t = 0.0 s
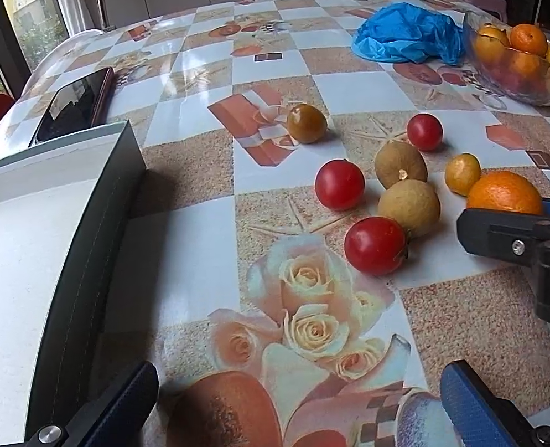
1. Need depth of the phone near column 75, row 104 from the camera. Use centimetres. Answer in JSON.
{"result_cm": 27.9}
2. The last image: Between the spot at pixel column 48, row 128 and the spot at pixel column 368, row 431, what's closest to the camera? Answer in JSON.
{"result": "spot at pixel column 368, row 431"}
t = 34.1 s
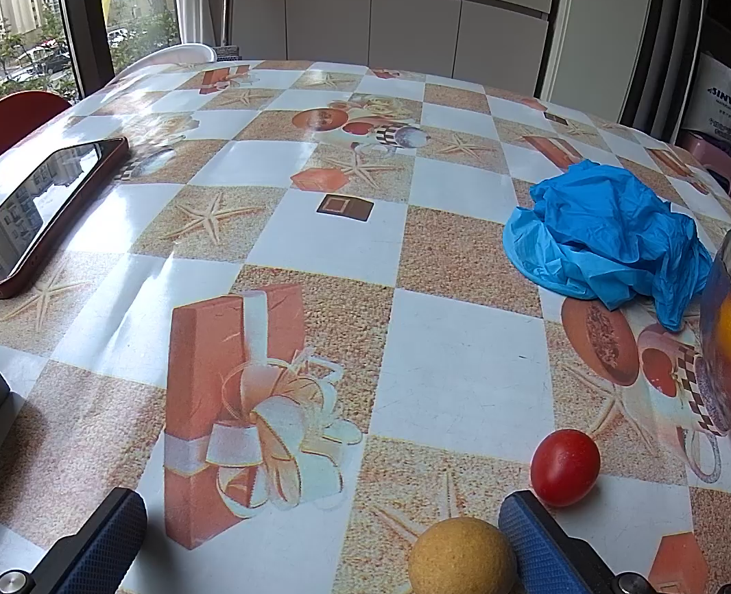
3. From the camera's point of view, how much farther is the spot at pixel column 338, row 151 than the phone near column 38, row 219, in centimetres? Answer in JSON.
{"result_cm": 7.5}
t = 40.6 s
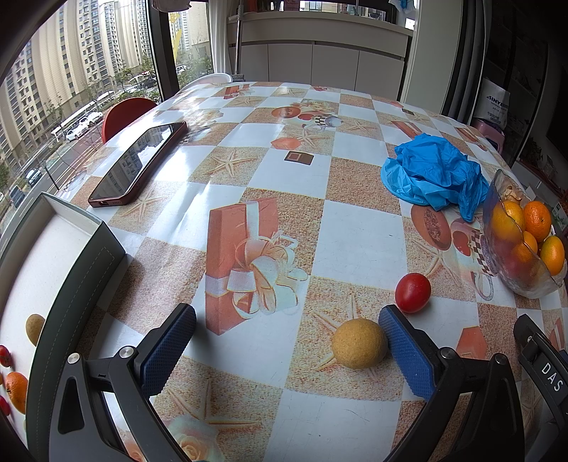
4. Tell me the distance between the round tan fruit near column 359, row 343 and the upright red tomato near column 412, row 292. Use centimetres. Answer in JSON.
{"result_cm": 4.3}
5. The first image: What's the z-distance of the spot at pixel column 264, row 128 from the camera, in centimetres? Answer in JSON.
{"result_cm": 21.3}
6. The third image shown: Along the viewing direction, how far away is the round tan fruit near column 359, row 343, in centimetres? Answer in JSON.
{"result_cm": 8.7}
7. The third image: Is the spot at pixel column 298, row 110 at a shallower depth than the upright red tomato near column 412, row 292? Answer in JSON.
{"result": false}
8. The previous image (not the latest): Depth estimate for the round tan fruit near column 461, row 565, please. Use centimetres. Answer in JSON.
{"result_cm": 8.1}
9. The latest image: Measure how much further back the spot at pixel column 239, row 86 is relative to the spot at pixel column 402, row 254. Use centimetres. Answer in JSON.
{"result_cm": 24.2}
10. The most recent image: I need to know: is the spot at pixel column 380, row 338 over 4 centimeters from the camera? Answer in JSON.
{"result": true}
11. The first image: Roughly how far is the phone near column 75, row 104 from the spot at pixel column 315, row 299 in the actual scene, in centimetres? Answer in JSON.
{"result_cm": 29.8}
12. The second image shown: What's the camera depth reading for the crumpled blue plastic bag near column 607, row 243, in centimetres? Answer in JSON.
{"result_cm": 17.3}
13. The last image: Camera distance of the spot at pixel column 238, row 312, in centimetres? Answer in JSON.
{"result_cm": 11.4}
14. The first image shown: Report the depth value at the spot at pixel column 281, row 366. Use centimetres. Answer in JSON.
{"result_cm": 11.5}
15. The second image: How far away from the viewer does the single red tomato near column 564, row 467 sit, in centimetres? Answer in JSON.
{"result_cm": 10.3}
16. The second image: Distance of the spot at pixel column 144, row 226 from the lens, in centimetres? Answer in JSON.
{"result_cm": 19.5}
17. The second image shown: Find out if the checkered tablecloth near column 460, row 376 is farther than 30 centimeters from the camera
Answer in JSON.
{"result": false}
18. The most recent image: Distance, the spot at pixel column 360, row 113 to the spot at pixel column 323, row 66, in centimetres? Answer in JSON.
{"result_cm": 118.0}
